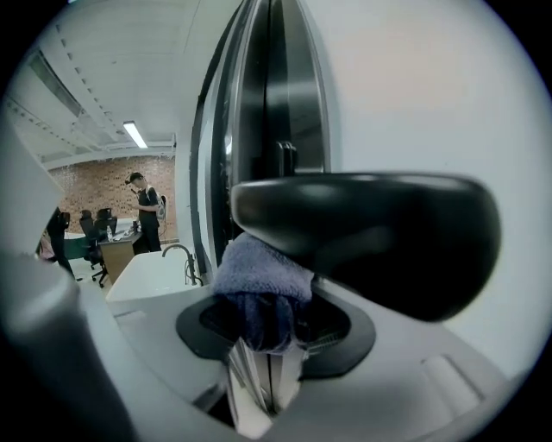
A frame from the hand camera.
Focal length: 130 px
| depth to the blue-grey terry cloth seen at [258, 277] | 7 centimeters. |
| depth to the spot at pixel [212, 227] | 15 centimeters. |
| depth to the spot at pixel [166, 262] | 119 centimeters. |
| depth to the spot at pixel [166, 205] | 175 centimeters. |
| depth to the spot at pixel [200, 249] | 154 centimeters. |
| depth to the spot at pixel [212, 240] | 16 centimeters. |
